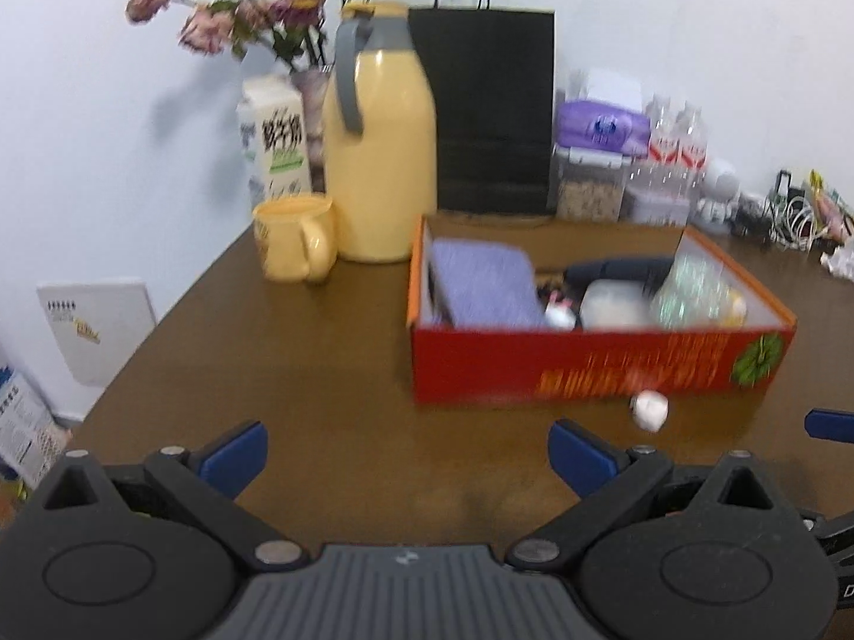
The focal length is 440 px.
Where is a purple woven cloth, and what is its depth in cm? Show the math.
Pixel: (486, 286)
Endpoints: (435, 284), (535, 284)
Span in pixels = 535 - 435 = 100 px
Physical span ≈ 8.9 cm
Distance from the camera = focal length × physical span / span in pixels = 440 × 8.9 / 100 = 39.2 cm
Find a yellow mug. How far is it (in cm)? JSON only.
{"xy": [295, 236], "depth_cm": 46.6}
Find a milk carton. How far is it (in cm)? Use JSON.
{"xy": [269, 108], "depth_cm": 51.6}
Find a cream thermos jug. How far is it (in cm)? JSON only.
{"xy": [380, 167], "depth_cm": 47.7}
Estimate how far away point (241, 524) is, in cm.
6.6
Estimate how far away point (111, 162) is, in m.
0.73
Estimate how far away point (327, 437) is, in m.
0.29
